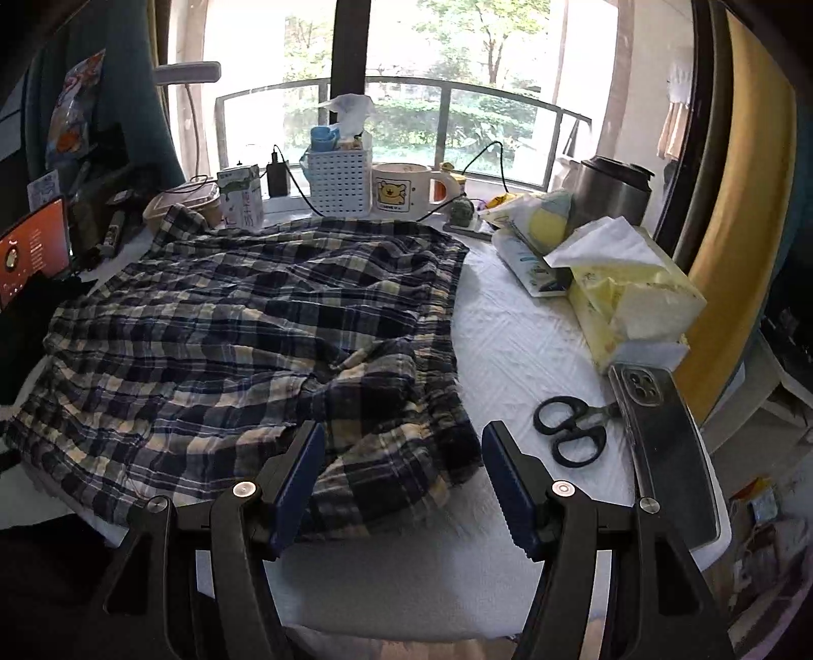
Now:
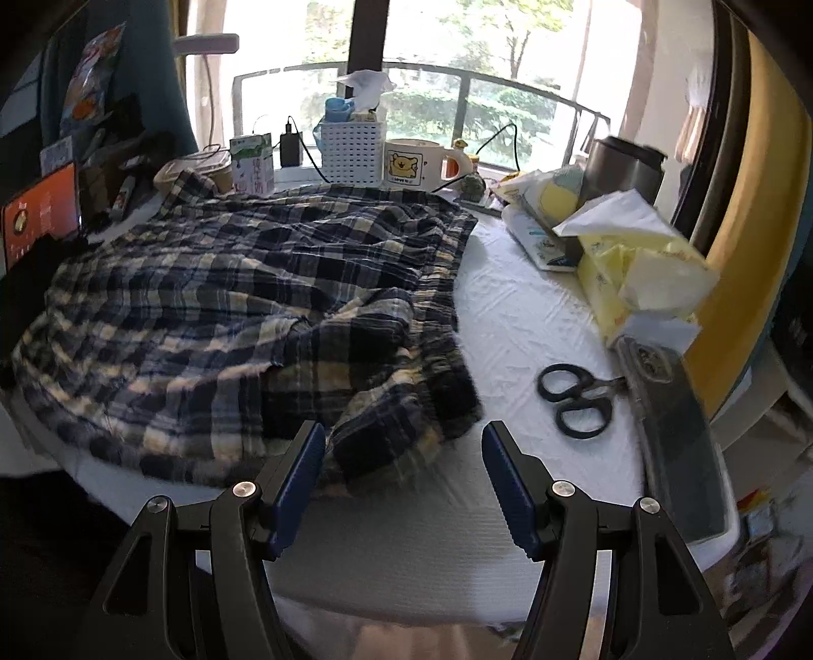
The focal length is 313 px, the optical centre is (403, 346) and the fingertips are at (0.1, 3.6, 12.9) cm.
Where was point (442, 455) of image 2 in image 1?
[451, 498]
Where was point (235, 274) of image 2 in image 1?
[237, 326]
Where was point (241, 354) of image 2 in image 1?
[253, 411]
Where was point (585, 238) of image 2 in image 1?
[576, 269]
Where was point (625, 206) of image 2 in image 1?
[613, 236]
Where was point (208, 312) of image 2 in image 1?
[214, 364]
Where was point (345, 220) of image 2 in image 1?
[340, 259]
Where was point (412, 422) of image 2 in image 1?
[425, 472]
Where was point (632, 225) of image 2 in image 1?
[621, 256]
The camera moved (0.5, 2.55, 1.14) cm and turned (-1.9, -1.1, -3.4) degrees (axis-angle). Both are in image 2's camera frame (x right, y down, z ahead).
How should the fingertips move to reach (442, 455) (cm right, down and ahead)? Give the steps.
In image 1: (451, 498)
Lens distortion: too large to triangulate
Depth ≈ 15.6 cm
Right of the camera ≈ 2.0 cm
Down from the camera ≈ 5.8 cm
Offset = (right, down, depth) − fingertips = (2.0, 5.8, 15.6) − (0.1, 3.6, 12.9) = (1.9, 2.2, 2.7) cm
Between the fingers? no
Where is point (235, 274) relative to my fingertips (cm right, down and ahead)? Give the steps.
In image 1: (237, 326)
Lens distortion: too large to triangulate
Depth ≈ 21.2 cm
Right of the camera ≈ -13.0 cm
Down from the camera ≈ -5.5 cm
Offset = (right, down, depth) − fingertips = (-13.0, -5.5, 21.2) − (0.1, 3.6, 12.9) = (-13.1, -9.1, 8.3) cm
Between the fingers? no
